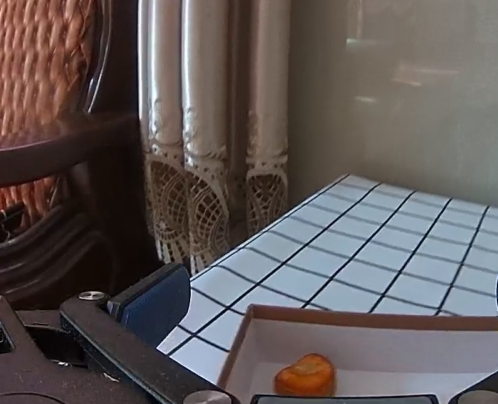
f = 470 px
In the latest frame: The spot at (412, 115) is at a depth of 22.3 inches.
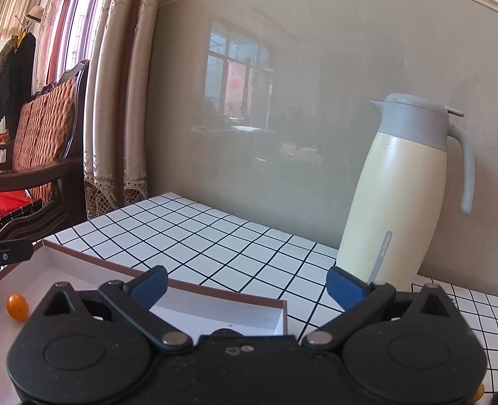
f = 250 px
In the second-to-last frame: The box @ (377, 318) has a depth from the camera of 10.6 inches.
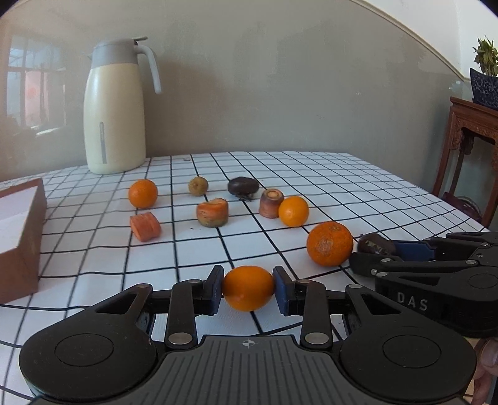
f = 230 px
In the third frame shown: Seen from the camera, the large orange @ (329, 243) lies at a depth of 7.4 inches.
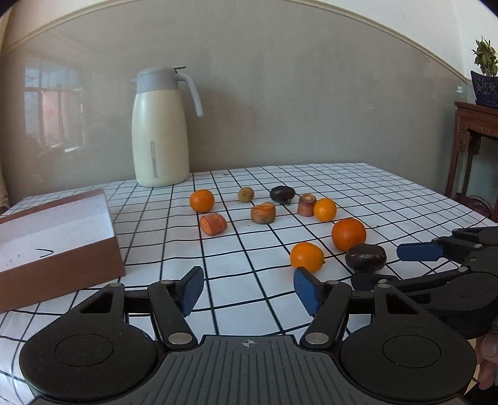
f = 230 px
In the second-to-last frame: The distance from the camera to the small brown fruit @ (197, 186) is 12.4 inches.
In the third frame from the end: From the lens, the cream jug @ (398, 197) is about 10.2 inches away.
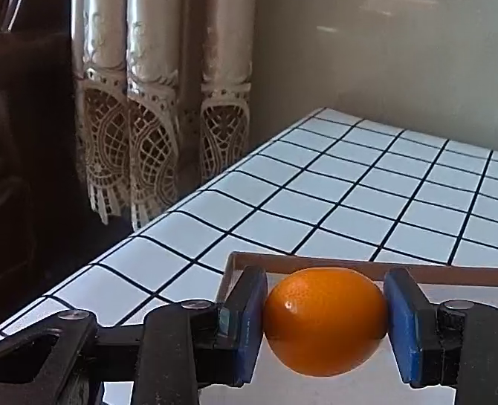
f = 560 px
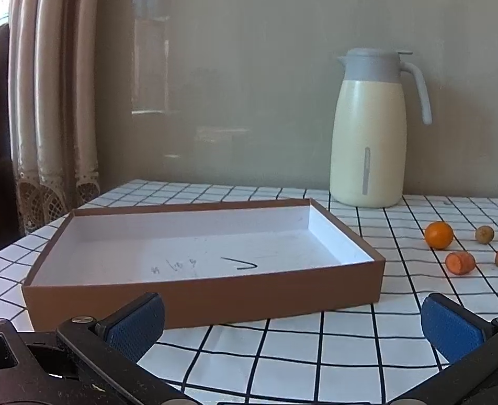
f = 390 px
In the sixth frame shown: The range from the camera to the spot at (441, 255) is 18.3 inches.
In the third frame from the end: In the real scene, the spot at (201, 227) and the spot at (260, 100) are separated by 18.4 inches, point to point.
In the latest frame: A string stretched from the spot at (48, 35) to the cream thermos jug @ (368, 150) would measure 27.0 inches.
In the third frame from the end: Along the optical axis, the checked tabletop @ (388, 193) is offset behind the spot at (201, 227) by 6.1 inches.
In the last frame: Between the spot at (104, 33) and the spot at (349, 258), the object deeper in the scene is the spot at (104, 33).
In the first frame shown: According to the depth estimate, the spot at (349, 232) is 18.7 inches from the camera.
